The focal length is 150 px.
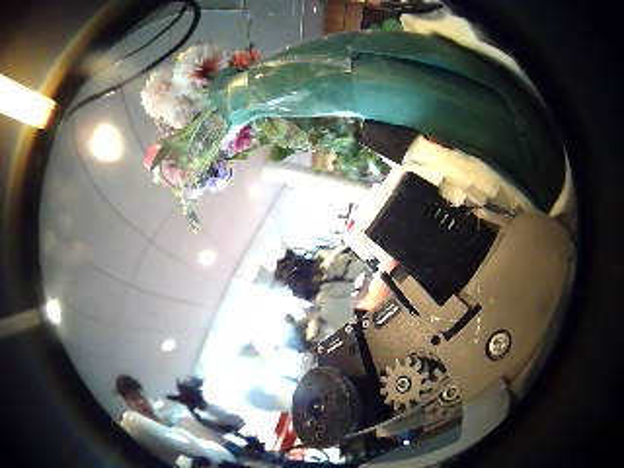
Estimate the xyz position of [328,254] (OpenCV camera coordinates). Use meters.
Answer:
(0.035, 0.040, 0.238)

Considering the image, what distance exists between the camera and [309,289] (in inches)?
10.95

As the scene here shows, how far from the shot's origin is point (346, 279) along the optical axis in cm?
24.9

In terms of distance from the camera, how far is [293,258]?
300mm

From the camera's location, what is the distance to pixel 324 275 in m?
0.236

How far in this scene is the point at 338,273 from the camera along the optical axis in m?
0.240

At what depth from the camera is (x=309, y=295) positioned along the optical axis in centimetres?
27.5

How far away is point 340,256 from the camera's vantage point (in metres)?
0.233

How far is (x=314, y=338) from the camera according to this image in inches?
7.49

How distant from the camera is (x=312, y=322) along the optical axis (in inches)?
8.07
